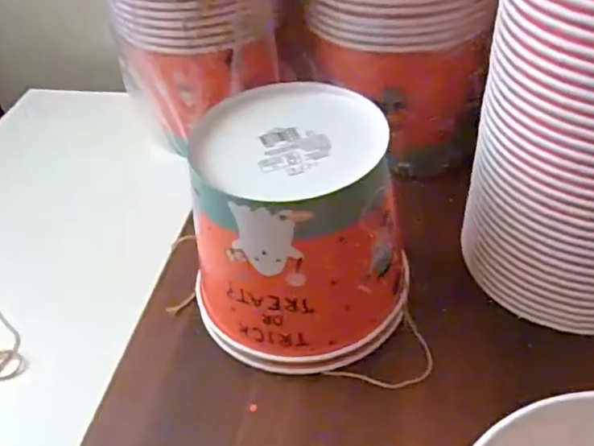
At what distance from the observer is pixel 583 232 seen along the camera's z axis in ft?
1.39

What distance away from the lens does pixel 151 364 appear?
43.7cm

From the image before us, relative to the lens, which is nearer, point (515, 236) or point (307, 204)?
point (307, 204)

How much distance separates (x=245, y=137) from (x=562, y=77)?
0.21m

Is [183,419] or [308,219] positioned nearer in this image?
[308,219]

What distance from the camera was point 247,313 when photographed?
40.2cm

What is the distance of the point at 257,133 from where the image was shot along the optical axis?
0.40 meters

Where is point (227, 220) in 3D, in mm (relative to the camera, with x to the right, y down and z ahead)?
(-42, -1, 353)

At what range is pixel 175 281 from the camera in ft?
1.61

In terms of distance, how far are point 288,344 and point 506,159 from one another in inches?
8.08

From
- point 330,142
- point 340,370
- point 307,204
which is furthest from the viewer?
point 340,370

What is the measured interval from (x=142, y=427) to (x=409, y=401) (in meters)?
0.18

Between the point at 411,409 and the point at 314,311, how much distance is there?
9.6 centimetres

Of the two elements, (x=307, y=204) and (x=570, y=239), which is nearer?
(x=307, y=204)

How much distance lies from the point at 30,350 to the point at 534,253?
0.39m

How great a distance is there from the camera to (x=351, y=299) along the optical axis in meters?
0.40

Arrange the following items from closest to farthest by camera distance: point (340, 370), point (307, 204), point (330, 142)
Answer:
point (307, 204)
point (330, 142)
point (340, 370)

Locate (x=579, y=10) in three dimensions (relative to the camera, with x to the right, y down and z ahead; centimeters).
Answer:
(16.6, -12.5, 34.7)

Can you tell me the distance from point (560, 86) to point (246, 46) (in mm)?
255

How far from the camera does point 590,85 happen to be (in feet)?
1.21

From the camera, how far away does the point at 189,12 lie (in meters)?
0.49

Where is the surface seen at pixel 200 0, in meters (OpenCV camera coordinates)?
(-0.079, -0.183, 0.483)

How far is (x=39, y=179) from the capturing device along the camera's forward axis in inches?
24.21
